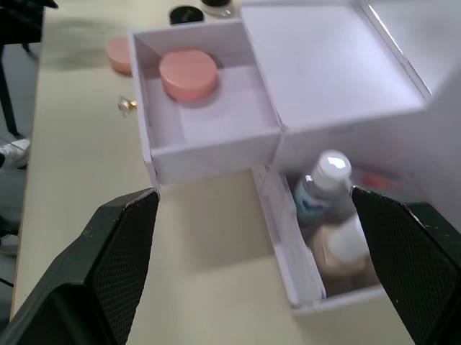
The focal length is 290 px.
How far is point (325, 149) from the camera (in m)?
0.235
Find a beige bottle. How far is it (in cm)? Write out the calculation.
Position in the image: (338, 247)
Edges: (331, 225), (348, 275)
Apparent size = √((348 − 331)² + (275 − 225)²) = 53 px
Actual size ≈ 4.0 cm
Depth = focal length × actual size / apparent size = 290 × 4.0 / 53 = 21.9 cm
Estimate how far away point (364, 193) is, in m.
0.092
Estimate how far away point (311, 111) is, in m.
0.215
